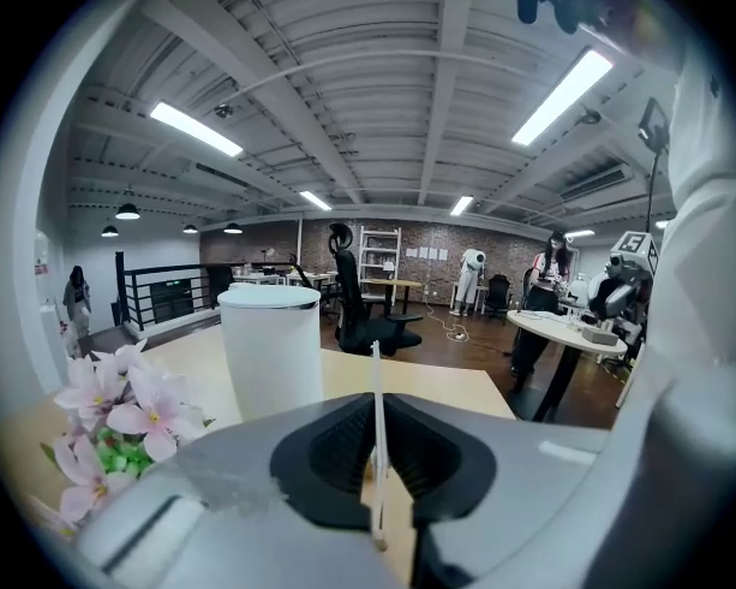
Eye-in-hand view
Estimate the camera's range to the point at (444,333). (Unit: centimeters) Round it.

271

Where in the image can you see the brick wall?

(438,248)

Could you estimate how far the point at (406,273) is from the camera? (Unit: centimeters) Round it.

455

